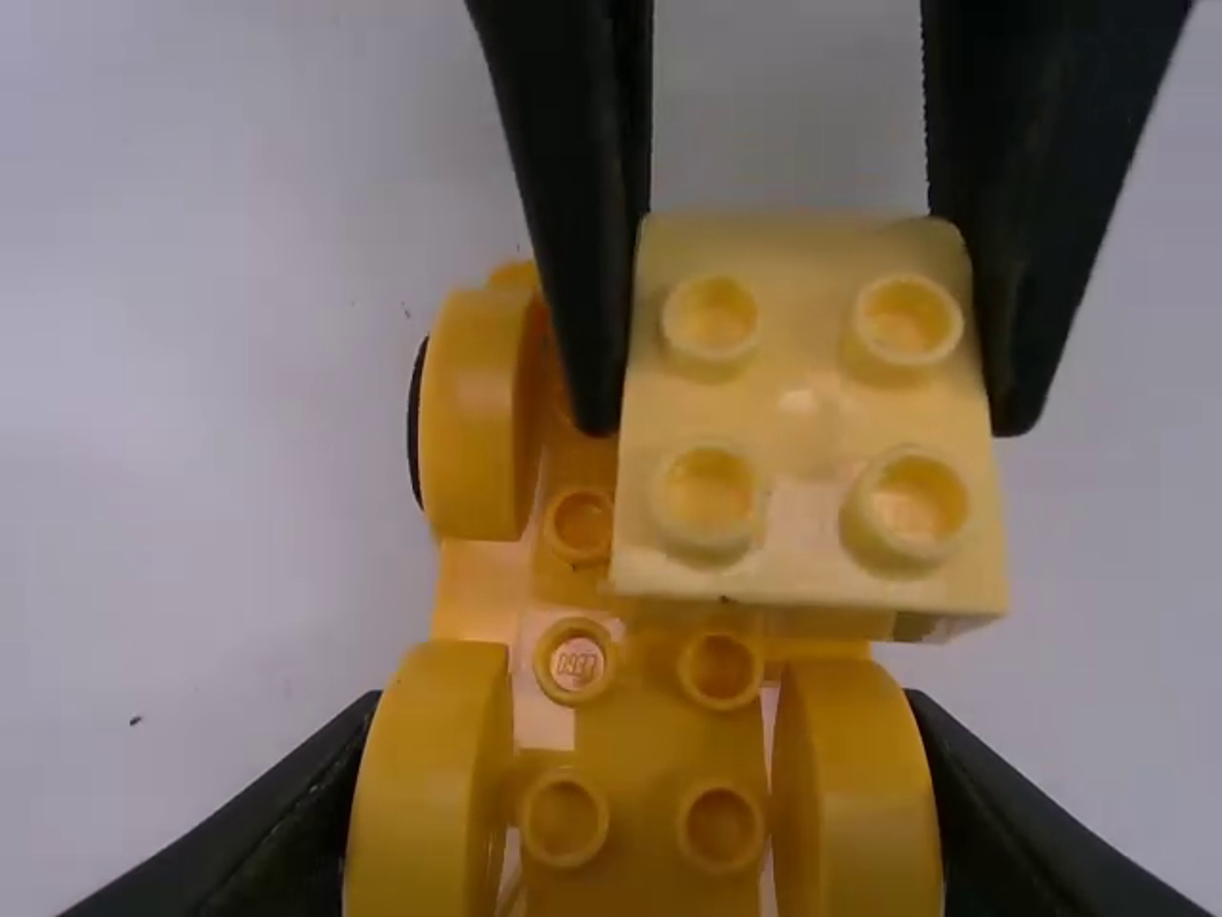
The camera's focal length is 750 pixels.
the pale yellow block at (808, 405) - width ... 3.2cm.
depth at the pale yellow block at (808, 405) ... 6.6cm.
